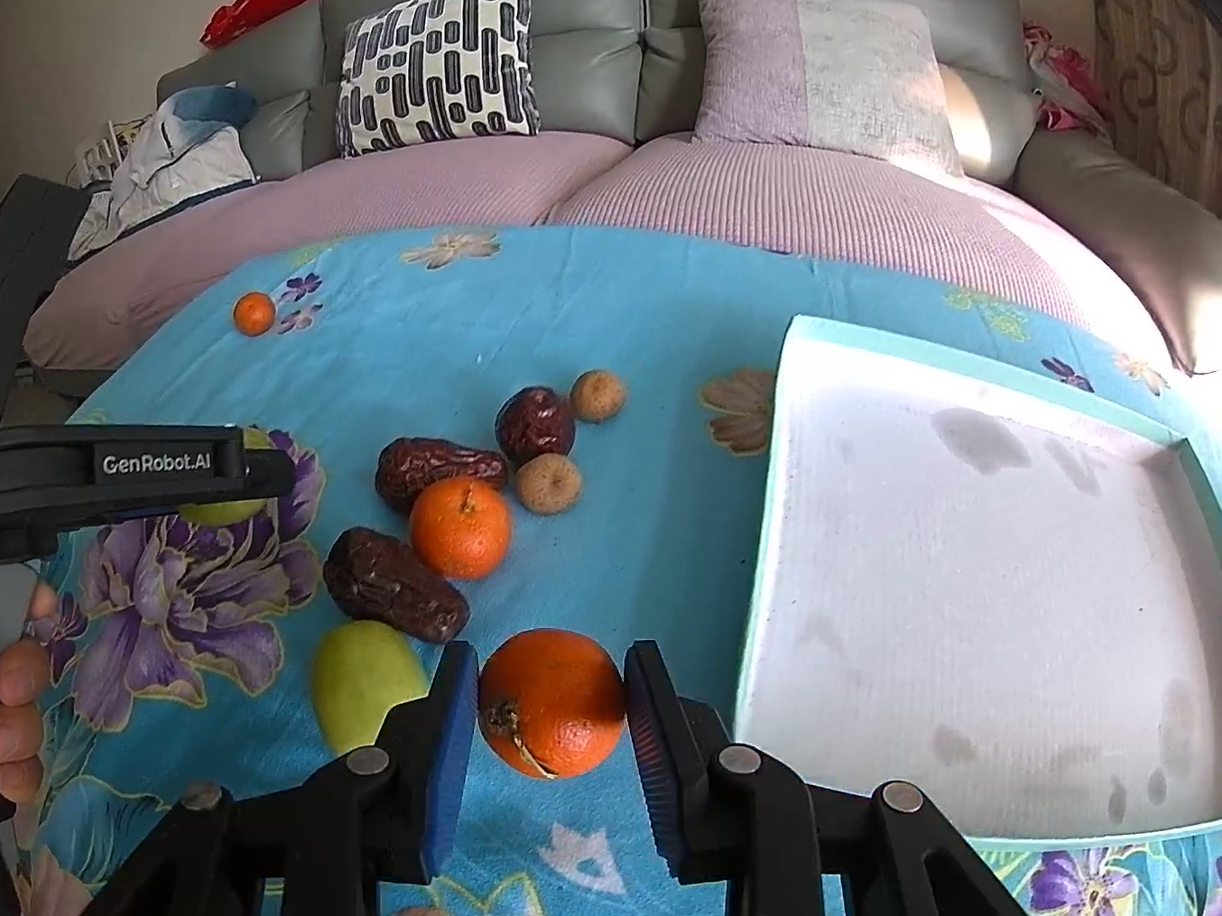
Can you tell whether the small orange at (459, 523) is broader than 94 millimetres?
Nope
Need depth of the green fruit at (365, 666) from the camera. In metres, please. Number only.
0.159
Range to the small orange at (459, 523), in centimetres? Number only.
19.6
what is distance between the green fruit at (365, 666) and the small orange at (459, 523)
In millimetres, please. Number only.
62
